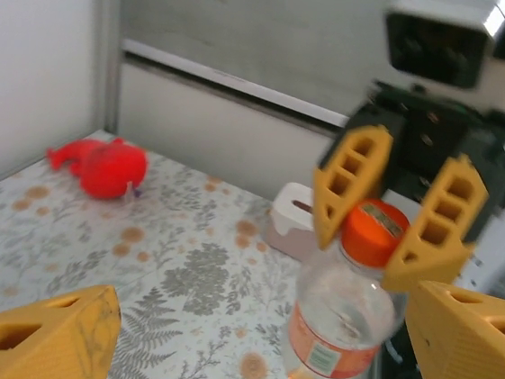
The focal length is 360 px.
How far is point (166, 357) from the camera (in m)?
0.467
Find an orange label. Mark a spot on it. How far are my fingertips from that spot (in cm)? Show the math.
Where the fingertips would meet: at (262, 301), depth ≈ 9.3 cm
Orange label: at (332, 362), depth ≈ 20.2 cm
Forward = object depth - fingertip depth = 20.2 - 9.3 = 10.9 cm
Right of the fingertips ≈ 4.2 cm
Down from the fingertips ≈ 7.6 cm
Total distance = √(forward² + right² + down²) = √(10.9² + 4.2² + 7.6²) = 13.9 cm
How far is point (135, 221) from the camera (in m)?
0.658
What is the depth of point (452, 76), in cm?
15.5
